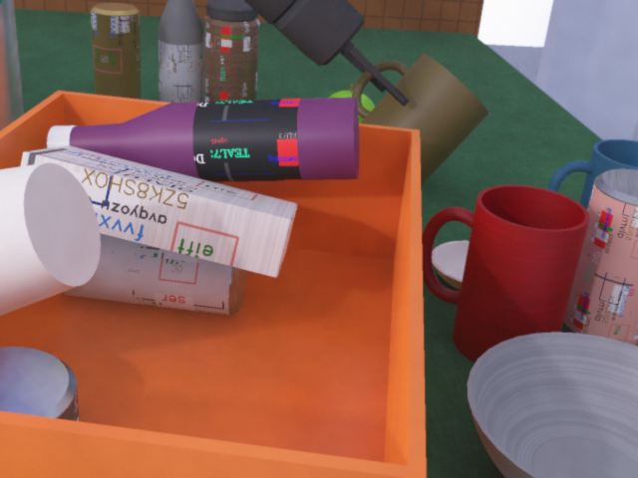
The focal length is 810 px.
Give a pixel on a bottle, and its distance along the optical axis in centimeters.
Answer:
(233, 139), 57.3 centimeters

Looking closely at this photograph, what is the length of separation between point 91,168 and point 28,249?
0.15 m

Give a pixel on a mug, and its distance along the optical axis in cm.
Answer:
[510, 265], 53.2 cm

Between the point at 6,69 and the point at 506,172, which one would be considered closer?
the point at 6,69

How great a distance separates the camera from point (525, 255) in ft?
1.73

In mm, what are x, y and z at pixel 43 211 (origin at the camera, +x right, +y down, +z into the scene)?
(-130, -13, 380)

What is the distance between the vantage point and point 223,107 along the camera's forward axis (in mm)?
585

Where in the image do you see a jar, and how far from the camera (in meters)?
(230,51), 0.921 meters

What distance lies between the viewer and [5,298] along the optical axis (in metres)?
0.39

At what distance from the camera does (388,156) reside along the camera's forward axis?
0.66 meters

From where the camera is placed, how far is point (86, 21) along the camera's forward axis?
141.3 centimetres

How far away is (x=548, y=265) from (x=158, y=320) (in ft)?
0.91

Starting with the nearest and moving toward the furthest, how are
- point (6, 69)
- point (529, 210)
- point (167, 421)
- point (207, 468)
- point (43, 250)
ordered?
point (207, 468)
point (43, 250)
point (167, 421)
point (529, 210)
point (6, 69)

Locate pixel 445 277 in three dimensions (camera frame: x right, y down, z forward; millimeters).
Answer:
(102, 31, 652)

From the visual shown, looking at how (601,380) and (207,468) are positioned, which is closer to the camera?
(207,468)

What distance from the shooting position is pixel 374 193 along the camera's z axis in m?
0.67

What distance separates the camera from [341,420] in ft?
1.65

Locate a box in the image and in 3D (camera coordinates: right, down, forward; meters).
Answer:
(178, 210), at (-0.088, -0.018, 0.509)

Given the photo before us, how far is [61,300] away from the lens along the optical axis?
1.971 feet

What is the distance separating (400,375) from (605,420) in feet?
0.57

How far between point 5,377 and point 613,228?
408mm
